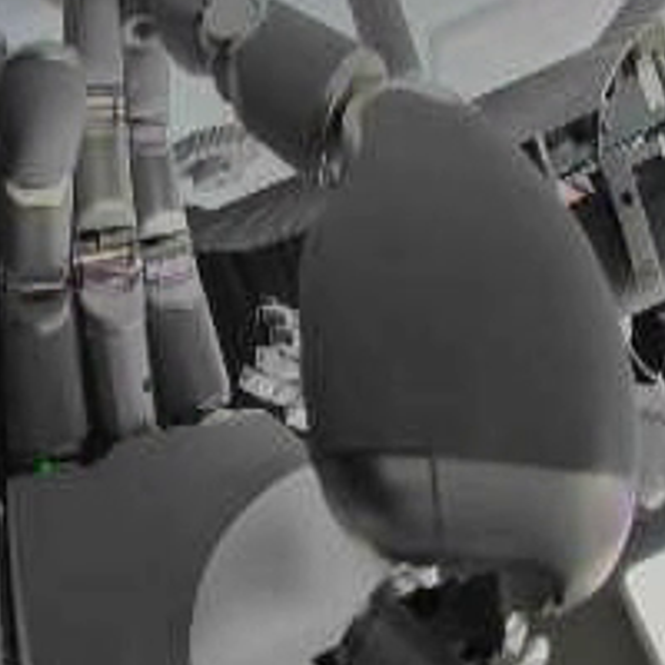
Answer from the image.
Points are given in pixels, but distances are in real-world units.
Distance between the spot at (450, 61) and the spot at (633, 21) please
No need to be exact.
0.25 m

Does the spot at (450, 61) lie farther from the camera than the spot at (636, 61)? (yes/no)
no

Give me the depth of the spot at (536, 44). No need to be exact.
0.28 m

What's the depth to the spot at (633, 21)? No need to be exact.
0.33 m

distance from camera to the spot at (261, 181)? No need to be exact.
0.39 m

What's the 3D distance the spot at (536, 44) to the spot at (636, 61)? No need to be exact.
1.15 m

